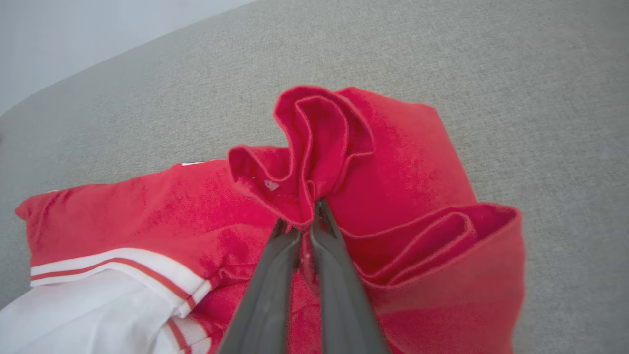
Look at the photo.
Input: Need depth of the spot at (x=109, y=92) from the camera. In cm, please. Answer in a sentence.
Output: The spot at (x=109, y=92) sits 28 cm from the camera.
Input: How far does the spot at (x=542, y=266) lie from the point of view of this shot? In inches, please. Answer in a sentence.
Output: In camera coordinates, the spot at (x=542, y=266) has a depth of 5 in.
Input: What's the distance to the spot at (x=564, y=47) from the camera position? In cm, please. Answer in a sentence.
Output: From the lens, the spot at (x=564, y=47) is about 16 cm away.
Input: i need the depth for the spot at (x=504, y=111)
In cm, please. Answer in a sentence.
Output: The distance from the camera to the spot at (x=504, y=111) is 15 cm.
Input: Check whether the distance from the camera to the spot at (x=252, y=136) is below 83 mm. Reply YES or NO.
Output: NO
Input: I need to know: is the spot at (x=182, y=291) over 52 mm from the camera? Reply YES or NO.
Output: YES
